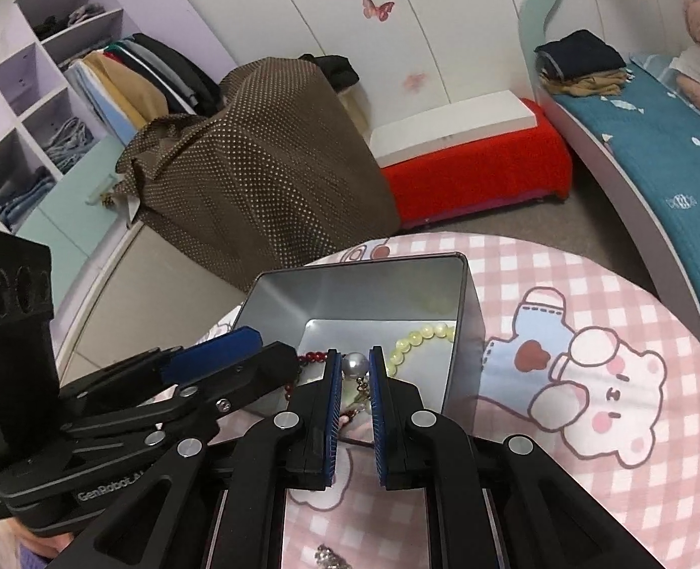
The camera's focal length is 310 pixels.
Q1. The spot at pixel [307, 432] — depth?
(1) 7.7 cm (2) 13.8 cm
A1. 1

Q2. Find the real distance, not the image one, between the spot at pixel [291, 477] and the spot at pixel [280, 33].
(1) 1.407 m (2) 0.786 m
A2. 1

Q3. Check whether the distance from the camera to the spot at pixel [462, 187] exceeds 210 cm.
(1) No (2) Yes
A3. 1

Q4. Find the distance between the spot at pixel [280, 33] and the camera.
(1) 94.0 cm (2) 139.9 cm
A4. 1

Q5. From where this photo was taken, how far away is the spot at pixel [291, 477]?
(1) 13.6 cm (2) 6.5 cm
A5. 2

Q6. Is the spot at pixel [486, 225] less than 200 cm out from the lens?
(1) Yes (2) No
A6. 1

